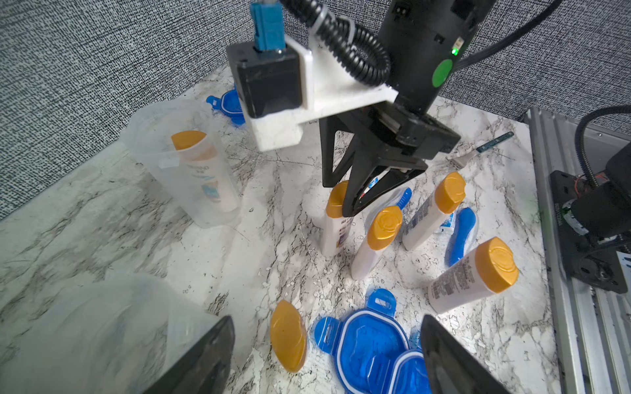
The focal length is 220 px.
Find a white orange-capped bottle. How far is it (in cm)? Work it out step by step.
Pixel: (445, 199)
Edges: (423, 203), (444, 221)
Size in pixels = √((444 − 423)² + (221 − 203)²) = 28 px
True size ≈ 2.9 cm
Distance from the camera = focal length × true size / size in pixels = 220 × 2.9 / 28 = 22.8 cm
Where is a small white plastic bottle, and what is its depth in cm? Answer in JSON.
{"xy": [485, 273], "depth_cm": 18.7}
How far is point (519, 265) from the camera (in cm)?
31.0
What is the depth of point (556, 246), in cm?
32.6
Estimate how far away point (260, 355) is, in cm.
23.1
